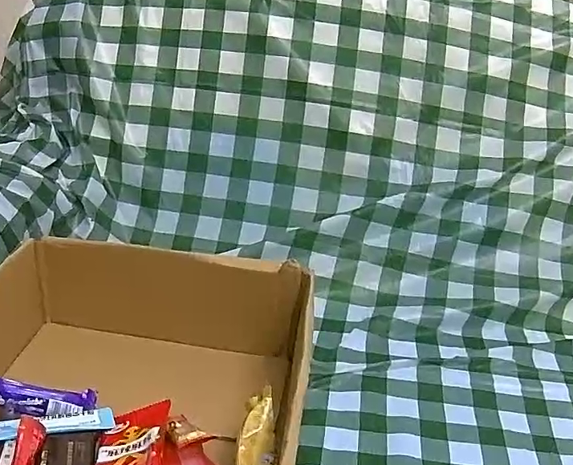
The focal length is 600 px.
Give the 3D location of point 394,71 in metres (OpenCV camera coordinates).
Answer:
(0.147, -0.217, 0.778)

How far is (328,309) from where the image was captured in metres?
0.72

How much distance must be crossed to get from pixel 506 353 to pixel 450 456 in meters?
0.20

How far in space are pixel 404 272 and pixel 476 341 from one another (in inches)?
4.97

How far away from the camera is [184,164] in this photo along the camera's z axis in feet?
2.65

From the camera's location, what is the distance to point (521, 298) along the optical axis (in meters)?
0.71

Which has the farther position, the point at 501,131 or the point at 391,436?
the point at 501,131

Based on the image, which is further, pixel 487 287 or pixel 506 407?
pixel 487 287

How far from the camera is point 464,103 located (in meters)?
0.77

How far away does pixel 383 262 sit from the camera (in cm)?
74.6

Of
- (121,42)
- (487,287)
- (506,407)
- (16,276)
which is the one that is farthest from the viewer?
(121,42)

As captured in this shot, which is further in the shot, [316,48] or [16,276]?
[316,48]

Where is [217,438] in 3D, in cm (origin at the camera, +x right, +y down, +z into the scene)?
(-5.5, 16.8, 46.8)

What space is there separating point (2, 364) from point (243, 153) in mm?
429

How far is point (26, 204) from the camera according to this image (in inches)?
26.71

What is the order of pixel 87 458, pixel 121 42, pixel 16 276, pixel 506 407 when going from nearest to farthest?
pixel 87 458
pixel 16 276
pixel 506 407
pixel 121 42

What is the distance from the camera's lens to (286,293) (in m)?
0.56

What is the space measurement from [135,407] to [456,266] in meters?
0.44

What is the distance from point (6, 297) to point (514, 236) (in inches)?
23.94

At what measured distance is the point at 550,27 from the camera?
75.8 centimetres

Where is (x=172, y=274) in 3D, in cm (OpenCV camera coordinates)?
(-10.8, 3.9, 56.4)

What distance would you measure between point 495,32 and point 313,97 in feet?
0.90

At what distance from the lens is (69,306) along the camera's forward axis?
588 mm
